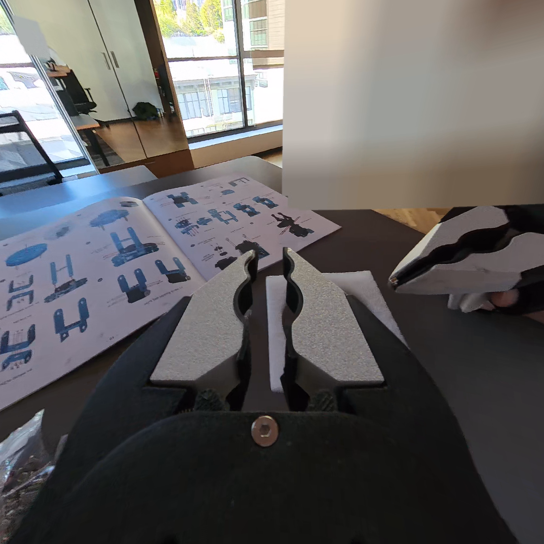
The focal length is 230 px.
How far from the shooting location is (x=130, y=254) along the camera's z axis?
282 mm

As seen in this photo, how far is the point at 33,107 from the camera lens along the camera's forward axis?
86.78 inches

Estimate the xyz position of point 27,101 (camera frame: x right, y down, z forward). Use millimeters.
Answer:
(-2315, -1621, 2164)

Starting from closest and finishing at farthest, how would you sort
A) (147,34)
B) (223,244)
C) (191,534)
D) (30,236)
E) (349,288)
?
(191,534), (349,288), (223,244), (30,236), (147,34)

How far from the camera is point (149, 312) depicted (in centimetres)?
22.3

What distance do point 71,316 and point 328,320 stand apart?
26.7 cm

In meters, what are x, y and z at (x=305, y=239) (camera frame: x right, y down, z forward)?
(0.048, -0.045, 0.321)

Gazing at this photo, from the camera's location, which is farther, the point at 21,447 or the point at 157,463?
the point at 21,447

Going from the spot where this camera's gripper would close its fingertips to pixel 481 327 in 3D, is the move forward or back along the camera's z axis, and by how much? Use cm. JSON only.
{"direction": "forward", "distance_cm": 6.4}

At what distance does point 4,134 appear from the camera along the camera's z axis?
4.906 ft

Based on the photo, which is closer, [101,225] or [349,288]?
[349,288]

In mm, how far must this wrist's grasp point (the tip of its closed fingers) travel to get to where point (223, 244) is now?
174

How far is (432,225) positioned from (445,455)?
422mm

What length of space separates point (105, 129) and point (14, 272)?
2.592 metres

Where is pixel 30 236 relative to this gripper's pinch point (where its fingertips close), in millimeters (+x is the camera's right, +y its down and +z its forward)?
(-352, -37, 180)

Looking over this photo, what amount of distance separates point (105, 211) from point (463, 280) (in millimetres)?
448

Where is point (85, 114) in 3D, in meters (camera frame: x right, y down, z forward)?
(-1.648, -1.399, 2.022)

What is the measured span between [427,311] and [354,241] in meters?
0.126

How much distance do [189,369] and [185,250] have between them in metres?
0.261

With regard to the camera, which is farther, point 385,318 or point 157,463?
point 385,318

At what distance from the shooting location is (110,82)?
197.8 centimetres

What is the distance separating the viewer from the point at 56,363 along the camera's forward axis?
19.6cm

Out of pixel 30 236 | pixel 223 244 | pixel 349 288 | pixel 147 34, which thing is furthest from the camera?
pixel 147 34

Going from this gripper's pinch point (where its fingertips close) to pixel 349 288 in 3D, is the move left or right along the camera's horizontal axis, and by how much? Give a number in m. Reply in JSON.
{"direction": "right", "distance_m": 0.083}

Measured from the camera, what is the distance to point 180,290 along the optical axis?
243 mm

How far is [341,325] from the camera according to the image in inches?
3.18

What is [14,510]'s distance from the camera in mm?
132
